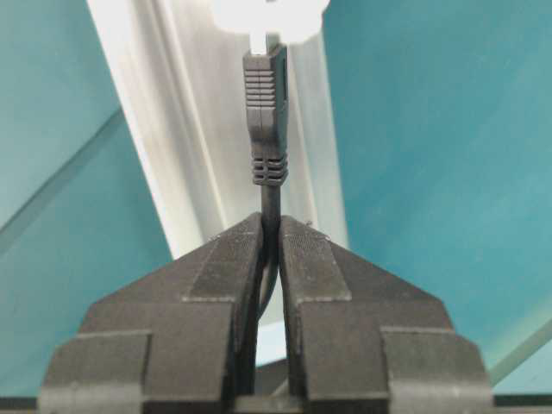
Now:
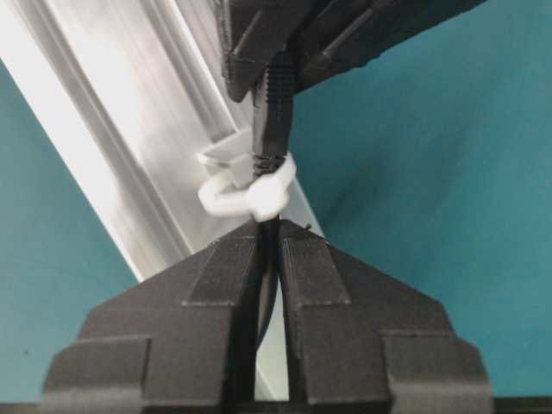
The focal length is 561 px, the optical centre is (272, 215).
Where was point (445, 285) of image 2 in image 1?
[422, 194]
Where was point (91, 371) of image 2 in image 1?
on the gripper
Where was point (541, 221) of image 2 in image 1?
[533, 154]
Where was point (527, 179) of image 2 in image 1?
[536, 108]
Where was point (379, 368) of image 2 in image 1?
on the gripper
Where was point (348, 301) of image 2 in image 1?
on the gripper
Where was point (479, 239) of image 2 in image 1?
[470, 156]
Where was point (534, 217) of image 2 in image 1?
[528, 148]
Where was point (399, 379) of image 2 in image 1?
on the gripper
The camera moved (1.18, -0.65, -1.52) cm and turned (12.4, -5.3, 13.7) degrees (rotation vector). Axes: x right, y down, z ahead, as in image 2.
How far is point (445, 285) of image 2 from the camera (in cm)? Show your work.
Match in image 1: (422, 194)
Lens distortion: small
Without the rotation = (422, 194) rotated by (-12.4, 5.3, -13.7) degrees = (485, 274)
Disparity in x = 485 - 445 = 40 px
Pixels from centre = 485 - 272 = 213 px
Depth = (focal length · move right - pixels from centre · move ahead) / disparity = (561 · 1.18 - 213 · (-1.52)) / 40 = (661.98 - (-323.76)) / 40 = 985.74 / 40 = 24.6 cm
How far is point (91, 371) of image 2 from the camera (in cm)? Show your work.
Match in image 1: it moves with the camera, so can't triangulate
Depth by eye ≈ 7.9 cm
